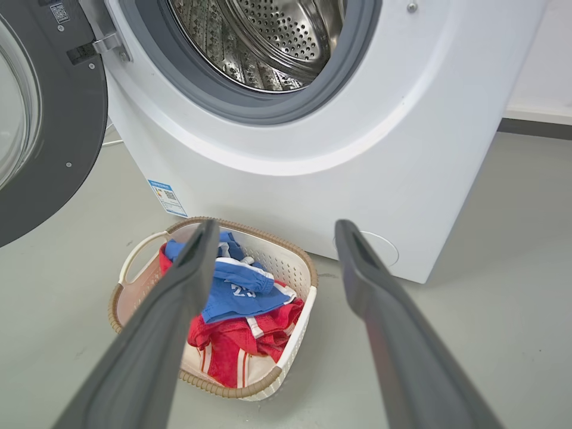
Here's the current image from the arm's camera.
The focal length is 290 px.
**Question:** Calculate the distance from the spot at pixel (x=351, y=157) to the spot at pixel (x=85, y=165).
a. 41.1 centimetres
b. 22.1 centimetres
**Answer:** a.

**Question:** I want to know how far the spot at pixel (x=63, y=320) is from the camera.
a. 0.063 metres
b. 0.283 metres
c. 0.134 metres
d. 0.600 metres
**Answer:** d.

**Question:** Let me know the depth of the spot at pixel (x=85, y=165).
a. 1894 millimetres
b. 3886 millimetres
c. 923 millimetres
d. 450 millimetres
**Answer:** d.

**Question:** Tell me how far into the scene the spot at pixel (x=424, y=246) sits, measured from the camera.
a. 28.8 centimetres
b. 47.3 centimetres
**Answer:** b.

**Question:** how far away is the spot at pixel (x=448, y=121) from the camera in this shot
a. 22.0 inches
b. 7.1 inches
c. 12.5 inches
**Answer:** c.

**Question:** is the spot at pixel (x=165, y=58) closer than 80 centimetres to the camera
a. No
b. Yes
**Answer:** b.

